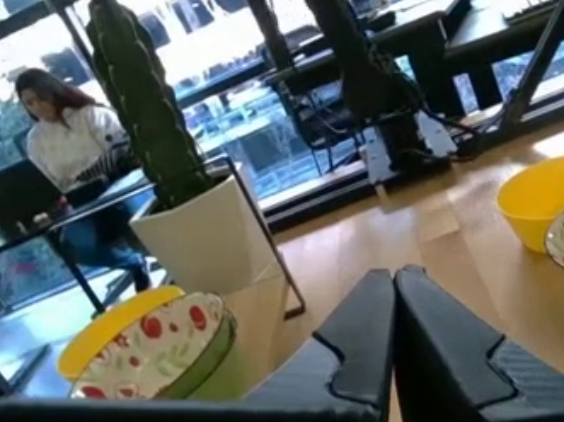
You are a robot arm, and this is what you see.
What is the depth value of the point at (203,162)? (Unit: cm) A rough figure will do. -> 64
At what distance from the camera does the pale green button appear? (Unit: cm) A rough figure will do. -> pale green button not visible
